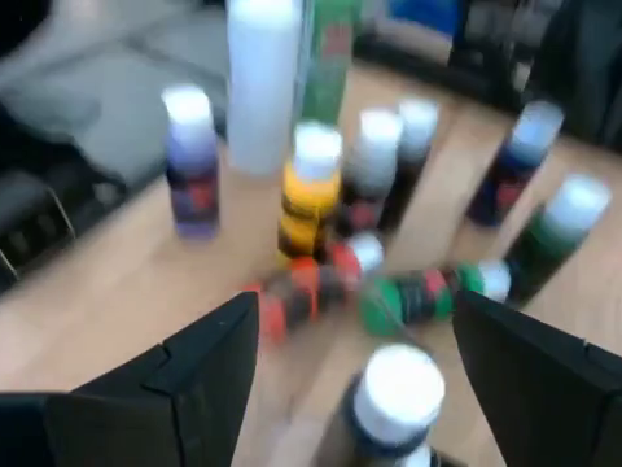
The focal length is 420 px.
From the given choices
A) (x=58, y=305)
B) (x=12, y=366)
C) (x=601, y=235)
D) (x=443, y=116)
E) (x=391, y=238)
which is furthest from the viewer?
(x=443, y=116)

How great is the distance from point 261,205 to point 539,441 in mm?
283

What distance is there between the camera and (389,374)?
0.145m

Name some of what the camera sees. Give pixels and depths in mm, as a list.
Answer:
- white-capped bottle (393, 395): 140 mm

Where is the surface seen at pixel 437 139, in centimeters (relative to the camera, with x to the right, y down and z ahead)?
(13.2, -9.8, 43.8)

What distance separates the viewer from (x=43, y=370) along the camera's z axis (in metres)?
0.227

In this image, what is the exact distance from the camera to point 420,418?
0.136m

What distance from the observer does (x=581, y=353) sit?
0.070 m

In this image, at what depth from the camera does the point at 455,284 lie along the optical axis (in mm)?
265

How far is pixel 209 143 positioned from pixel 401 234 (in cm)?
16.5

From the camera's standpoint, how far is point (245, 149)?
0.333 meters

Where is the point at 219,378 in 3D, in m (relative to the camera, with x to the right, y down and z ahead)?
(-0.016, 0.026, 0.076)

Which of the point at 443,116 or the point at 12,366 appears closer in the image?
the point at 12,366

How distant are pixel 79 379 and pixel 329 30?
11.81 inches

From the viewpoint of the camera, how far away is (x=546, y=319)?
297 mm

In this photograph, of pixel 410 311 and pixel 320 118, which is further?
pixel 320 118

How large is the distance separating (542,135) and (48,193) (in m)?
0.323

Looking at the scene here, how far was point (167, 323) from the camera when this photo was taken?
10.08 inches
